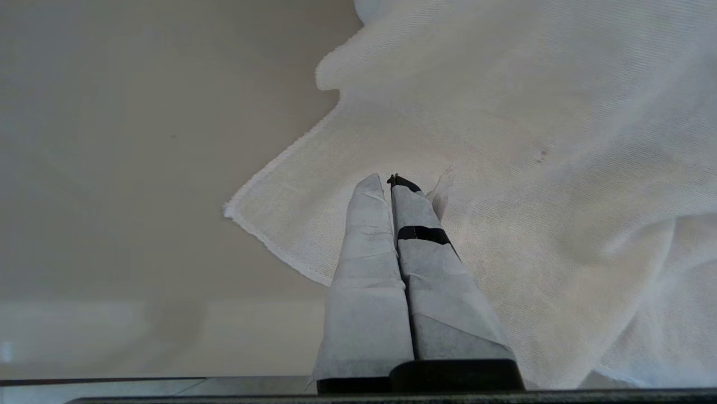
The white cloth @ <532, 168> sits 7.0 inches from the camera.
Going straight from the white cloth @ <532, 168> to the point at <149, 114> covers 8.8 inches.
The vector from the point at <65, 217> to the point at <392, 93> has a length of 8.5 inches.
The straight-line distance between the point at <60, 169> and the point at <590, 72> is 11.6 inches.
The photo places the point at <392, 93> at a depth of 7.7 inches.
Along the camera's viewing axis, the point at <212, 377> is 8.6 inches out.
